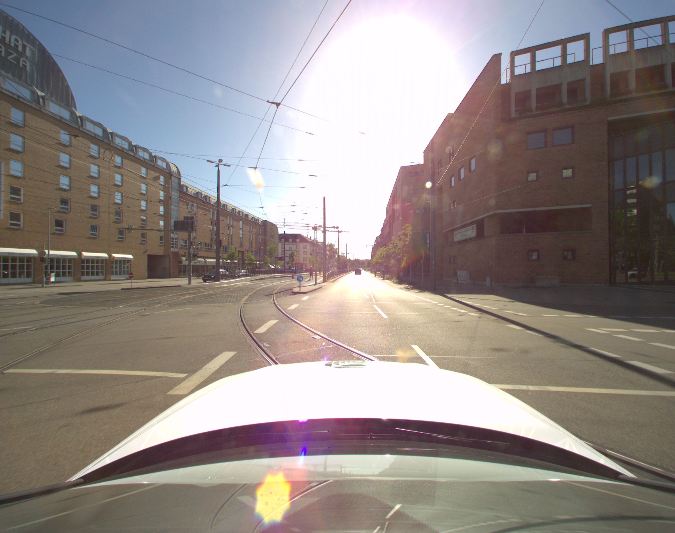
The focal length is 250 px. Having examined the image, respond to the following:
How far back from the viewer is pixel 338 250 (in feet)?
178

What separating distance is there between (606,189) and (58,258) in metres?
56.1

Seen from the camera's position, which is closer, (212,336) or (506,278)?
(212,336)

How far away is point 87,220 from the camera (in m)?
34.0

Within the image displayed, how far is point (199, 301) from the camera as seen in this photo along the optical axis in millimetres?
13335

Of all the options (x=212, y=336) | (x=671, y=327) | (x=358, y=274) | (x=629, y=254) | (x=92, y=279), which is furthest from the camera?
(x=358, y=274)

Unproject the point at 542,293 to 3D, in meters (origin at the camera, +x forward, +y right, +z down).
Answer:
(16.57, 13.16, 1.82)

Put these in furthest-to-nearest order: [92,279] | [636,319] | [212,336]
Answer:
[92,279], [636,319], [212,336]

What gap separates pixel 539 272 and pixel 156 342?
25602mm

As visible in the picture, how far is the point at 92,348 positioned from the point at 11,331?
4.21 metres

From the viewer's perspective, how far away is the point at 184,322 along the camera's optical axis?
7537mm

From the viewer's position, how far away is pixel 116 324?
7719 millimetres

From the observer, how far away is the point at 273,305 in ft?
38.2

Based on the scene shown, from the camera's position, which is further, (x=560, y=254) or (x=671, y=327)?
(x=560, y=254)

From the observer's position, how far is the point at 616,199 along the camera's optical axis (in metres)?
19.7

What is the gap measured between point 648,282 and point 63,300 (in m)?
38.3

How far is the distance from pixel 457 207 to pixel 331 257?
22785 millimetres

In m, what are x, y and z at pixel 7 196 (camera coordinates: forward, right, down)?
(26.45, -35.09, -7.10)

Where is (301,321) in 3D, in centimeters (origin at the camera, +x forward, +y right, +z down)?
(775, -125, 171)

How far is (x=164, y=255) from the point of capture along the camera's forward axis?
155 ft

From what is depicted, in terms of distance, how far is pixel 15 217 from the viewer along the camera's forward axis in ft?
89.9

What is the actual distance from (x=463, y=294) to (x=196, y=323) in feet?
50.2

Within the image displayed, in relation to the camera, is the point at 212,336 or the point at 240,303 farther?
the point at 240,303
